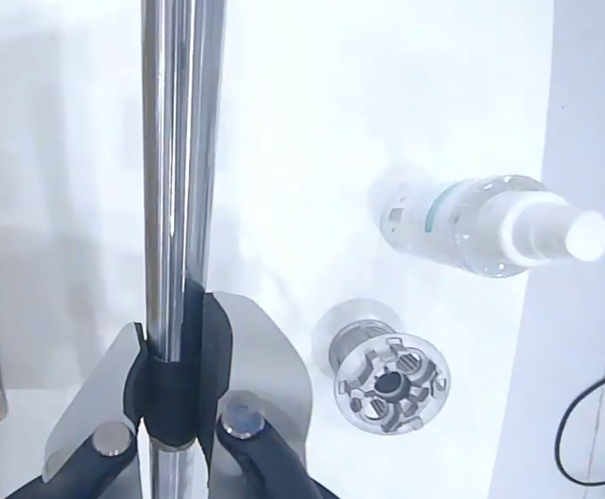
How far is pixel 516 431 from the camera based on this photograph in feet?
3.206

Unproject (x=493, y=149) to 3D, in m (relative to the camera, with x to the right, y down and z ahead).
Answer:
(0.105, -0.053, 0.280)

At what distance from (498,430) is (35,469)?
1.100 ft

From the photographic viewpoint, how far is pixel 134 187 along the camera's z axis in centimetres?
25.8

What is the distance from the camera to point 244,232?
269 millimetres

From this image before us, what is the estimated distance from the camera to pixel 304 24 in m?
0.260

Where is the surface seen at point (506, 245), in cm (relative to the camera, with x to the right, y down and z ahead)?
(6.8, 0.1, 16.7)

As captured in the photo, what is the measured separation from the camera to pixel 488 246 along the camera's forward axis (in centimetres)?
17.4

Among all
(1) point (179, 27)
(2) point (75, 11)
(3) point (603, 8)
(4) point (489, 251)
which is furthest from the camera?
(3) point (603, 8)

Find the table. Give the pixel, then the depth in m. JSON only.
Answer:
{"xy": [342, 20], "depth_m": 0.262}

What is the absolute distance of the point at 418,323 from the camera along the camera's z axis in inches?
11.34

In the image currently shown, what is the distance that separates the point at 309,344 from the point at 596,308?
0.876 m

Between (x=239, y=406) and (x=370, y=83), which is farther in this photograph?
(x=370, y=83)

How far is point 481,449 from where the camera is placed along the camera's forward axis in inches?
11.90

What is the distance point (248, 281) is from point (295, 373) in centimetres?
18.3

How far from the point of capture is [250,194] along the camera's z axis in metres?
0.267

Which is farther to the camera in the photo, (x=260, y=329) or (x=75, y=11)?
(x=75, y=11)

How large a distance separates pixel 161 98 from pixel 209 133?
12 millimetres
